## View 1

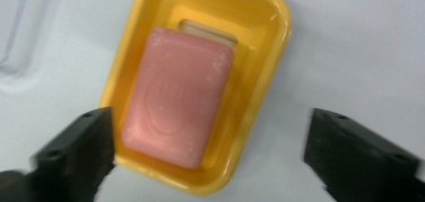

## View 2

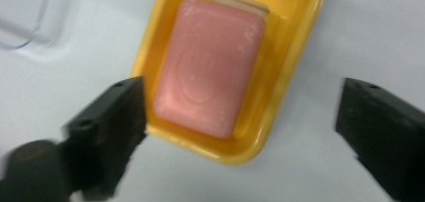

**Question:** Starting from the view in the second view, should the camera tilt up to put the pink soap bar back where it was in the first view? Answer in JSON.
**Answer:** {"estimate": "yes"}

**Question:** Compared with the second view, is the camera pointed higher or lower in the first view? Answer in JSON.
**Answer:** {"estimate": "higher"}

